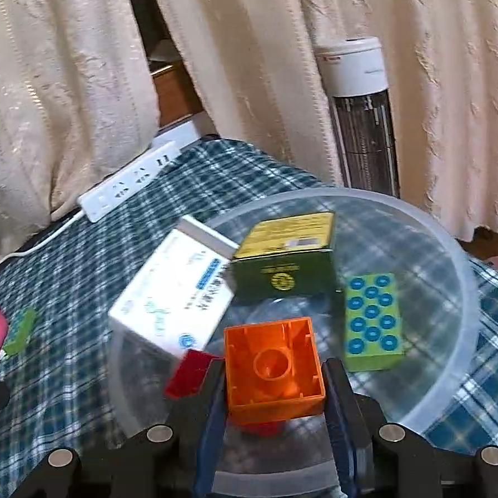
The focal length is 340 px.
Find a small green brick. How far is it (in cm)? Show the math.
Pixel: (374, 328)
Opposite edges: (345, 324), (401, 319)
Apparent span = √((401 − 345)² + (324 − 319)²) = 56 px
Real span ≈ 3.1 cm
Depth = focal length × real span / apparent span = 340 × 3.1 / 56 = 18.8 cm
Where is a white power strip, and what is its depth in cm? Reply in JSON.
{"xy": [133, 178], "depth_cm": 49.1}
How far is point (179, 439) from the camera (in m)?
0.077
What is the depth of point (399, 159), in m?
0.821
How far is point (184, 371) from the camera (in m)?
0.184
